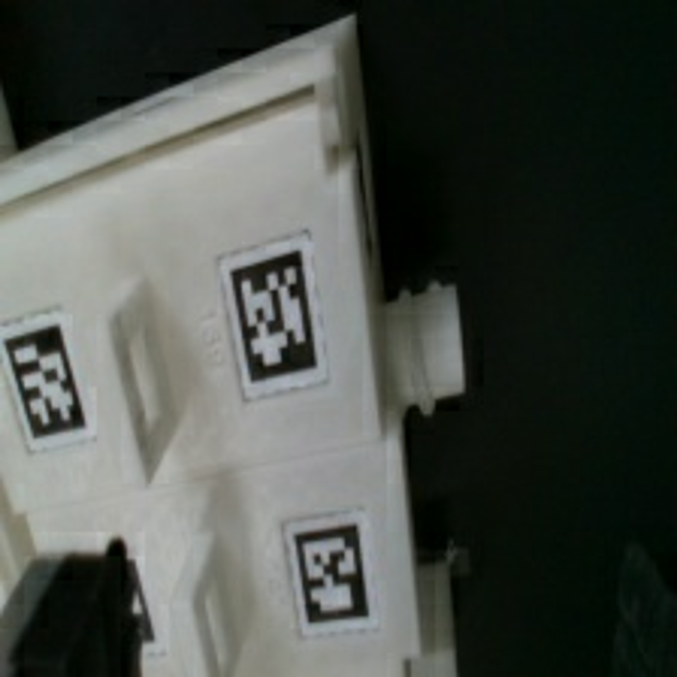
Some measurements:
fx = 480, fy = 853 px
Prompt: Distance from the spot at (624, 388) to the spot at (182, 554)?
1. 42 mm 2. 84 mm 3. 166 mm
Response: 3. 166 mm

Prompt: How far is the spot at (194, 300) from where the picture was taken?
1. 142 mm 2. 255 mm
Response: 1. 142 mm

Prompt: Of the two, the spot at (566, 346) and the spot at (191, 491), which is closest to the camera?
1. the spot at (566, 346) 2. the spot at (191, 491)
Response: 2. the spot at (191, 491)

Prompt: What is the distance between the camera and the spot at (515, 74)?
1. 257 mm 2. 101 mm 3. 162 mm
Response: 3. 162 mm

Prompt: For my depth test, please say which of the spot at (624, 388) and the spot at (306, 479) is the farther object.
1. the spot at (306, 479) 2. the spot at (624, 388)
Response: 2. the spot at (624, 388)

Prompt: What's the camera's distance to the spot at (182, 554)?
1. 164 mm 2. 105 mm
Response: 1. 164 mm

Prompt: Calculate the distance from the spot at (191, 491) to the spot at (306, 479).
1. 39 mm 2. 23 mm
Response: 1. 39 mm

